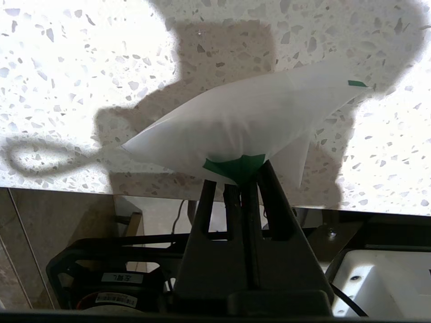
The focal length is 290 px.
- Q: distance between the point at column 370, row 231 and the speckled counter seen at column 15, row 67 (centimetres)? Just the number.
= 35.6
- What is the true 3D distance from the point at column 240, row 69 to the point at column 147, row 209 (centimetres)? Just the number.
= 133.4
- Depth of the point at column 147, row 209 from the viewer (centimetres)? Just the number.
= 138.1
- What is the true 3D distance from the point at column 30, row 69 to the point at column 29, row 73 (centimetres)? Just the number.
= 0.2
- Which one is less deep in the scene, the point at column 382, row 254 or the speckled counter seen at column 15, row 67?
= speckled counter seen at column 15, row 67
- How much distance lies between the point at column 382, row 254 and the point at column 420, row 118, point to point (centimetres)? Just the number.
= 22.7
- I want to know how far the point at column 420, row 118 is from the camera. (Unit: centimetres) Just the number.
= 12.9
- What's farther from the viewpoint: the point at column 370, row 231 or the point at column 29, row 73?
= point at column 370, row 231
